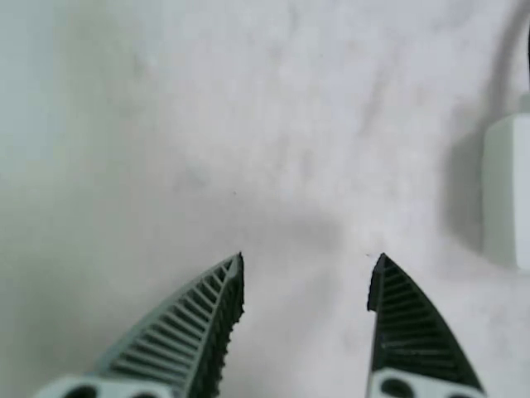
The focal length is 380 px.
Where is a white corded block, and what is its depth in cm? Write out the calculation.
Position in the image: (507, 141)
Edges: (506, 118), (506, 264)
Apparent size = 264 − 118 = 146 px
Real size ≈ 4.6 cm
Distance from the camera = focal length × real size / apparent size = 380 × 4.6 / 146 = 12.0 cm
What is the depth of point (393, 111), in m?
0.125
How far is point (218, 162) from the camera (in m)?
0.135
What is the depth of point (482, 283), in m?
0.128
